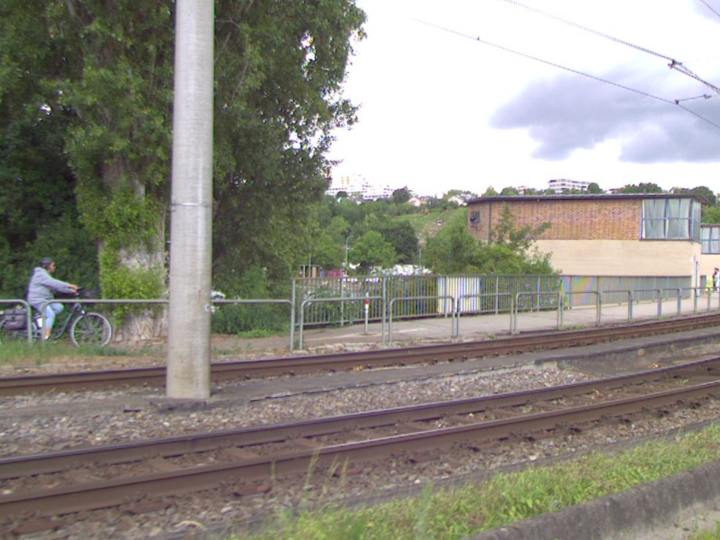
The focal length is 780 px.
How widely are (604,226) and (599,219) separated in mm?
491

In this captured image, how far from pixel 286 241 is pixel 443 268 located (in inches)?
320

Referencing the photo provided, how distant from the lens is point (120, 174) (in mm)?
15702

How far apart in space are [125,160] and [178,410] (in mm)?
9111

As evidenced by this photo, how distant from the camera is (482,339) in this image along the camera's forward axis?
15.4 meters

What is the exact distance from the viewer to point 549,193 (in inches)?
1801

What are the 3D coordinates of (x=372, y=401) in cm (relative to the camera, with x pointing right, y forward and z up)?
(14, 875, -142)

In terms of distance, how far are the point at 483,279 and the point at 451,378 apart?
13.0 meters

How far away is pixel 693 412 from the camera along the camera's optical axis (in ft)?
25.3

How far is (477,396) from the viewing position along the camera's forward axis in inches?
338

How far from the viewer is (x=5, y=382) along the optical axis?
10015 mm

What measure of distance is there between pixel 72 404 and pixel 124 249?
27.9 feet

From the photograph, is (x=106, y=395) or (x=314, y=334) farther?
(x=314, y=334)

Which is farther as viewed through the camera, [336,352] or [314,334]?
[314,334]

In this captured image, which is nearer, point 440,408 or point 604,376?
point 440,408

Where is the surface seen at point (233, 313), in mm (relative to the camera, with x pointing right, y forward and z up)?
(-3020, 18917, -1014)

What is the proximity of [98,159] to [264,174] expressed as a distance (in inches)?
262

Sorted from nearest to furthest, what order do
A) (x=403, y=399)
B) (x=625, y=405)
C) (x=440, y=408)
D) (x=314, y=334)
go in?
(x=625, y=405) < (x=440, y=408) < (x=403, y=399) < (x=314, y=334)

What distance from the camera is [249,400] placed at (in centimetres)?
829

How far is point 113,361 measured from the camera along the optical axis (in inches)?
468

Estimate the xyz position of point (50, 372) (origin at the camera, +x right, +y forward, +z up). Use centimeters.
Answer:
(-402, 1035, -128)

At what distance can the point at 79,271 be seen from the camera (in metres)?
17.8

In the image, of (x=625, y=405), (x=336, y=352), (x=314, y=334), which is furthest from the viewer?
(x=314, y=334)
